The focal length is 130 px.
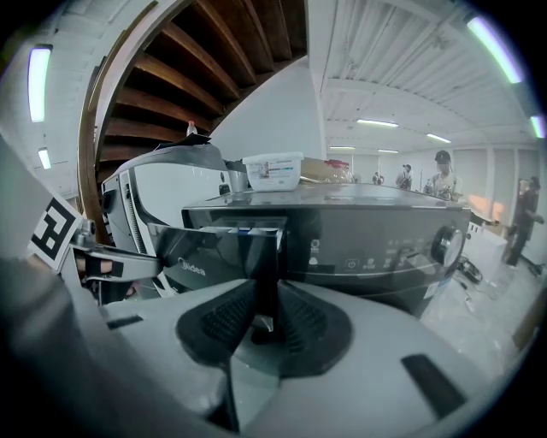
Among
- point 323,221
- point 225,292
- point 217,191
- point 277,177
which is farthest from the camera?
point 217,191

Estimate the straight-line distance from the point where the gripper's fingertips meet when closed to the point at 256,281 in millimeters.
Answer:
3

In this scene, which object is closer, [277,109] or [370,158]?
[277,109]

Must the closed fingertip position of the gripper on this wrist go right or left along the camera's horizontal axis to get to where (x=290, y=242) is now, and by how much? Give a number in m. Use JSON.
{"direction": "right", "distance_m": 0.036}

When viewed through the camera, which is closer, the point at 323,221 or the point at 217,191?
the point at 323,221

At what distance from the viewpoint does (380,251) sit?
131 millimetres

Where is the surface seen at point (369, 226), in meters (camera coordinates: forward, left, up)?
(0.130, -0.121, -0.009)

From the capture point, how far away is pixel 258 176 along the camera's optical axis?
0.344 m

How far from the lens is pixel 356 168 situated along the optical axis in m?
4.187

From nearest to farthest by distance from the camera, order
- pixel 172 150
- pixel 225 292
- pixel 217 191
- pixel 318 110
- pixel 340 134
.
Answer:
1. pixel 225 292
2. pixel 172 150
3. pixel 217 191
4. pixel 318 110
5. pixel 340 134

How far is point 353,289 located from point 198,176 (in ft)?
1.779

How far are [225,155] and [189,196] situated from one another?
1.285m

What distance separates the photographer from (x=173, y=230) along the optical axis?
13.0 cm

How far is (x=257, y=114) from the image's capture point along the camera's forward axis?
1.270 m

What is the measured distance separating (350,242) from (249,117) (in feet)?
5.602

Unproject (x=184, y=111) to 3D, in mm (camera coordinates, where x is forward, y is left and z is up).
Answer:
(919, 819, 1052)

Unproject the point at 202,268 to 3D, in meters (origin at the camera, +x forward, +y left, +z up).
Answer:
(0.126, 0.070, -0.054)

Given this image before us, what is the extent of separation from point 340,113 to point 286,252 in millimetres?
3815

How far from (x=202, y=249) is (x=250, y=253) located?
0.054 meters

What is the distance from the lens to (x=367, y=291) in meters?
0.147

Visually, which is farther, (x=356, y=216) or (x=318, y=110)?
(x=318, y=110)

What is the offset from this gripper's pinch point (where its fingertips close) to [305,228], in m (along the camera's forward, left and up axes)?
(0.047, -0.053, 0.040)

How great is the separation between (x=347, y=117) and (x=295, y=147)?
8.825 feet

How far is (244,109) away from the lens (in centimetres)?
125.5

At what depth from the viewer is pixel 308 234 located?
0.154 m

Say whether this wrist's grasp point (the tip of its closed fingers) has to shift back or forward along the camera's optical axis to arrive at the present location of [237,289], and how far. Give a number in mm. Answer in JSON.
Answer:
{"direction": "back", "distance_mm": 18}

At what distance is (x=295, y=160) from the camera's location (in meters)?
0.297
